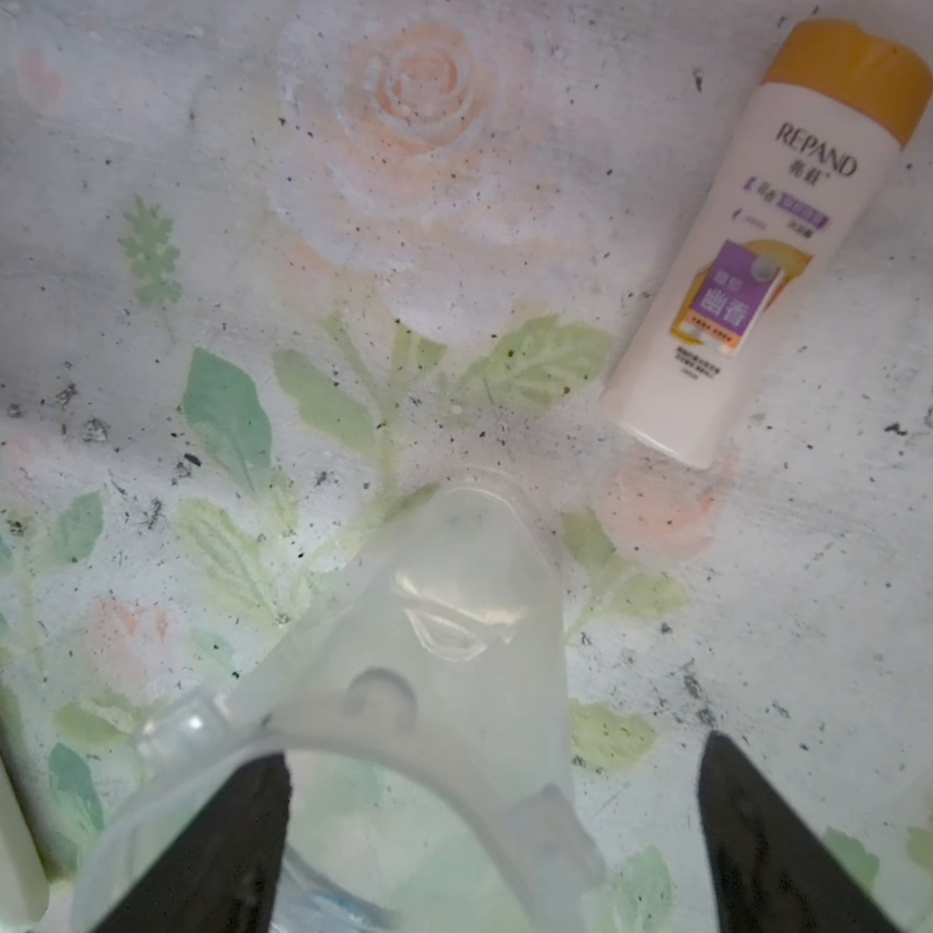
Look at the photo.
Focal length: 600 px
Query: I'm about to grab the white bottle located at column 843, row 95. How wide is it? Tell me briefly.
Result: The white bottle located at column 843, row 95: about 4 cm.
